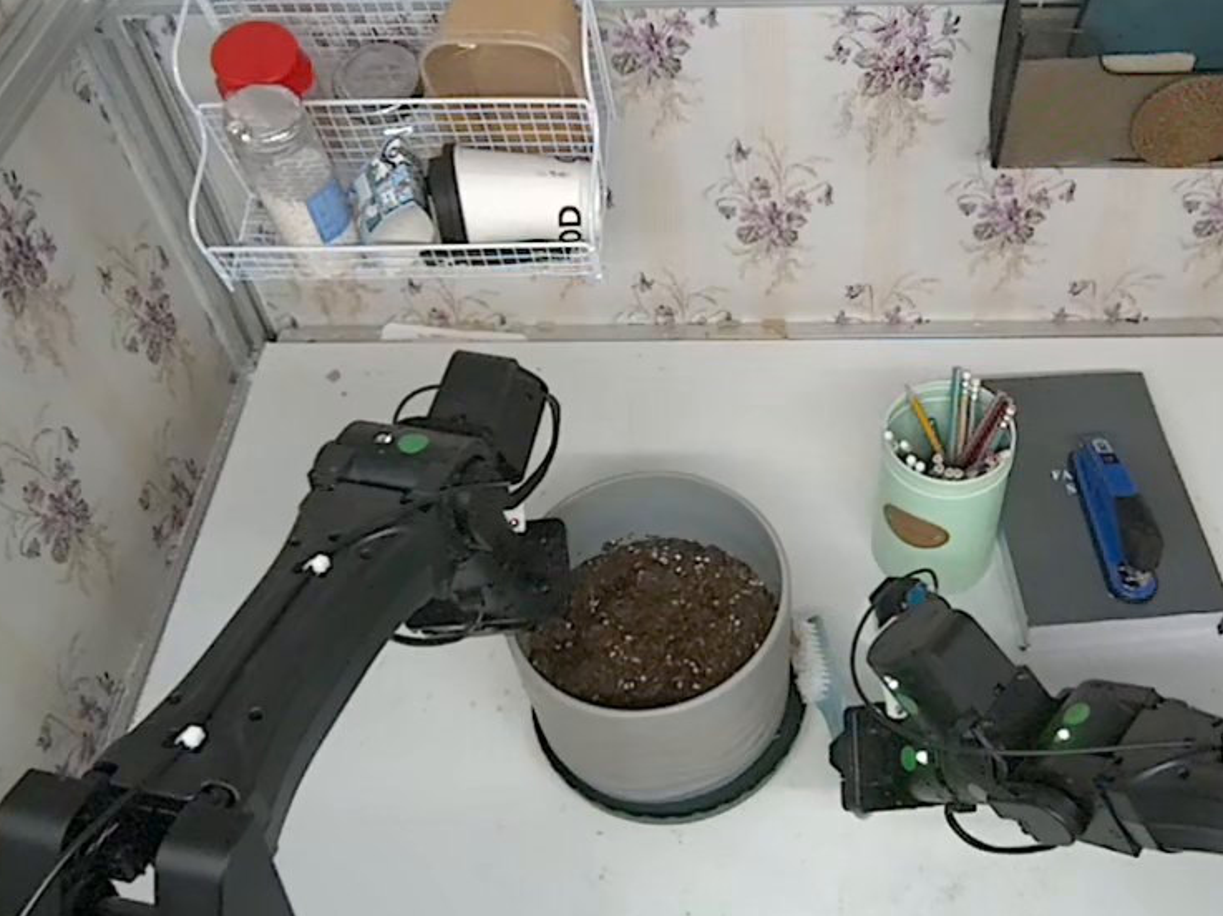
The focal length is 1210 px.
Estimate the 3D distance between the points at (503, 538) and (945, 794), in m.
0.301
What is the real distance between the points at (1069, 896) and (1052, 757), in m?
0.292
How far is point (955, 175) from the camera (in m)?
1.148
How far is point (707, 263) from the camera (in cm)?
121.1
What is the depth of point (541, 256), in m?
0.961
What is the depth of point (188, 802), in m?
0.442
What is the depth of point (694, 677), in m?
0.864
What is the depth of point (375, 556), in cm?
54.7
